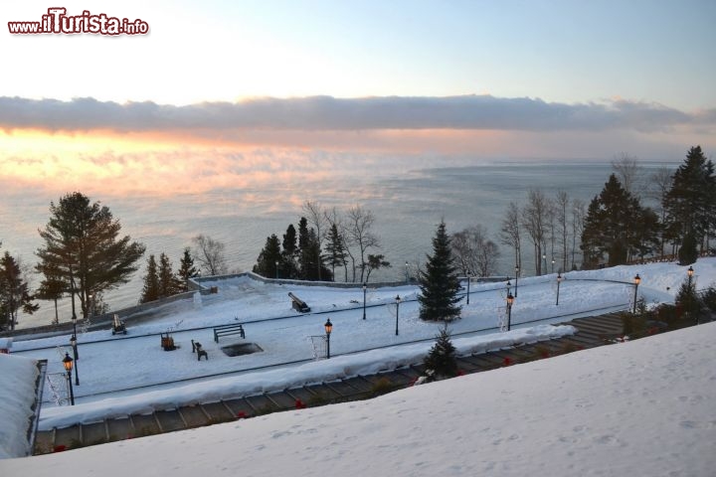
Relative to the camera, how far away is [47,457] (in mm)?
7848

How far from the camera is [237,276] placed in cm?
3978

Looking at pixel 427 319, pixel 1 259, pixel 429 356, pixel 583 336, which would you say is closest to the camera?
pixel 429 356

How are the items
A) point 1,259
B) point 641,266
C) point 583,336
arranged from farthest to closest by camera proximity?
1. point 1,259
2. point 641,266
3. point 583,336

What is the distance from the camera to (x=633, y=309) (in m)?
21.2

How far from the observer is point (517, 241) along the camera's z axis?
53031mm

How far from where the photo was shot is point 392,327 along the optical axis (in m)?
22.8

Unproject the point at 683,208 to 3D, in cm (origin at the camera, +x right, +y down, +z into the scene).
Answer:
(2729, -254, 4188)

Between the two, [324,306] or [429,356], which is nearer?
[429,356]

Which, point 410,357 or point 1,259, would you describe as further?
point 1,259

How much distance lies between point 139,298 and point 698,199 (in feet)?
202

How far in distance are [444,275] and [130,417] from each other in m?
15.3

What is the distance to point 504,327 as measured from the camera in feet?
72.5

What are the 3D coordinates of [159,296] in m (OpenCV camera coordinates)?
(-22.18, 6.50, 55.88)

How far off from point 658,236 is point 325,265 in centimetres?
3254

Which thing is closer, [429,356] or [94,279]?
[429,356]

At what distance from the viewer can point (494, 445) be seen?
6969 mm

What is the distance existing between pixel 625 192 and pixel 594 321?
95.4ft

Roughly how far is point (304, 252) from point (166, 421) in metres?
40.1

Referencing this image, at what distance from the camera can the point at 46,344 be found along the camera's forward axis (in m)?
22.1

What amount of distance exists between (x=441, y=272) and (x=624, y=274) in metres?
14.4

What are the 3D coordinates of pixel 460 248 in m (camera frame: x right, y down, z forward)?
(11.03, 1.12, 53.56)

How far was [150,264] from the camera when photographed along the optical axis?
58250 millimetres
